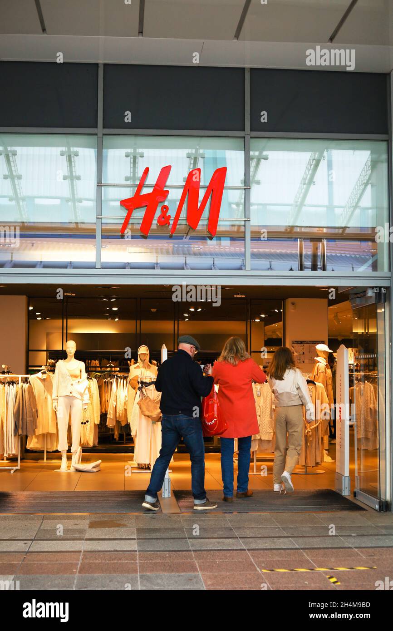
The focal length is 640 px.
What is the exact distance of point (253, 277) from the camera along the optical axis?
7043 mm

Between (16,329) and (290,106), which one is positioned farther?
(16,329)

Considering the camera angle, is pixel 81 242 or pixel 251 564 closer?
pixel 251 564

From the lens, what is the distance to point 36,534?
18.8 feet

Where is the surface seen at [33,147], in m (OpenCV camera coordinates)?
(-1.78, -1.83, 7.02)

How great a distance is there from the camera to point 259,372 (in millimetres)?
6988

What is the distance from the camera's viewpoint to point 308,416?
289 inches

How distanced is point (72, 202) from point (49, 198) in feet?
0.83

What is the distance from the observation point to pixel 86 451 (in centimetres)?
1159

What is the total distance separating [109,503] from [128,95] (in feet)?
14.7

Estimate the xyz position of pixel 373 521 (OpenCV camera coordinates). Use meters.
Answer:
(1.74, 2.03, 6.30)

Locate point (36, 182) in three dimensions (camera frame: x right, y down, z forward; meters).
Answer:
(-1.74, -1.44, 6.96)

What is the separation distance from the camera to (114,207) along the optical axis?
23.0 feet

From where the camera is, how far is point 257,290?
10344 mm

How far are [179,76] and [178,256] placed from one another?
2032mm

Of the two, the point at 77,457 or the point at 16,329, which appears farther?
the point at 16,329

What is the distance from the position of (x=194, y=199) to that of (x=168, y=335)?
208 inches

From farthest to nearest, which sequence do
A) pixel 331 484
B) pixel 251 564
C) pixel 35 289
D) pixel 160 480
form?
pixel 35 289 > pixel 331 484 > pixel 160 480 > pixel 251 564

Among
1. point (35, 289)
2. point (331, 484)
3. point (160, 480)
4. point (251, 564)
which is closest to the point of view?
point (251, 564)

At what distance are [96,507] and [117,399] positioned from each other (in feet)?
13.2

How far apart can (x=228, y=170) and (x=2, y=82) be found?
265cm

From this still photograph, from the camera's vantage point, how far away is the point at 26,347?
1149 centimetres

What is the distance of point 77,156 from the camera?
702 centimetres
